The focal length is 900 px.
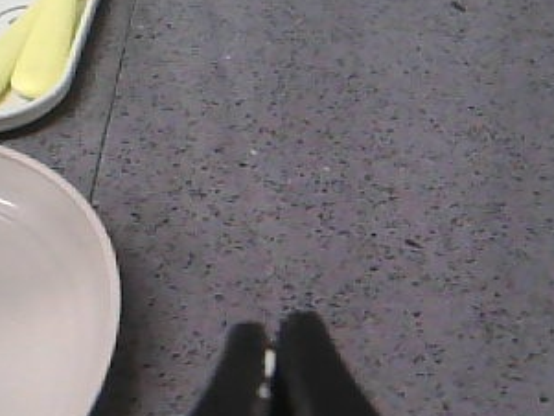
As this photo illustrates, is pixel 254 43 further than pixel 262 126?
Yes

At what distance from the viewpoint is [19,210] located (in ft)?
1.09

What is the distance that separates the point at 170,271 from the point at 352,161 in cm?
9.2

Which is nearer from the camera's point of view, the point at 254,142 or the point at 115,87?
the point at 254,142

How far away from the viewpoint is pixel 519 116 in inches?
15.44

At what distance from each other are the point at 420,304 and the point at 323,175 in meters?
0.07

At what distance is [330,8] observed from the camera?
46.2 centimetres

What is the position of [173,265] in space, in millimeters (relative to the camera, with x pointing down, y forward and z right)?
(21, 332, -38)

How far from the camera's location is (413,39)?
0.44 metres

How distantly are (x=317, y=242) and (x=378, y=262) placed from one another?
24 millimetres

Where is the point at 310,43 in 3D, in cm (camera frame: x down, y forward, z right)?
(-8.1, 43.9, 1.6)

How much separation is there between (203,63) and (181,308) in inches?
5.94

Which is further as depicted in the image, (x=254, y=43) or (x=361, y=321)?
(x=254, y=43)

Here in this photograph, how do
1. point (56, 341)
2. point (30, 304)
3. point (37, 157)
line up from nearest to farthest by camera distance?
point (56, 341)
point (30, 304)
point (37, 157)

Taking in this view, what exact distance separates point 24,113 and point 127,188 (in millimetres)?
61

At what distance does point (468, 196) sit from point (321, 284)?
0.07 m

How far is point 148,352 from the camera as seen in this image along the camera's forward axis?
0.996ft

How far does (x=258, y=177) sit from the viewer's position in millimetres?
366

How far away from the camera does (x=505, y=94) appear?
1.324 feet

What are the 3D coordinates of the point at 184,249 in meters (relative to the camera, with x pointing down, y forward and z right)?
(0.015, 0.338, -0.034)

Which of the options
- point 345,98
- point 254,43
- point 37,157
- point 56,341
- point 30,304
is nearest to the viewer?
point 56,341

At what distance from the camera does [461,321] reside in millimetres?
310

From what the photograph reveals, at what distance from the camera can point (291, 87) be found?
16.22 inches
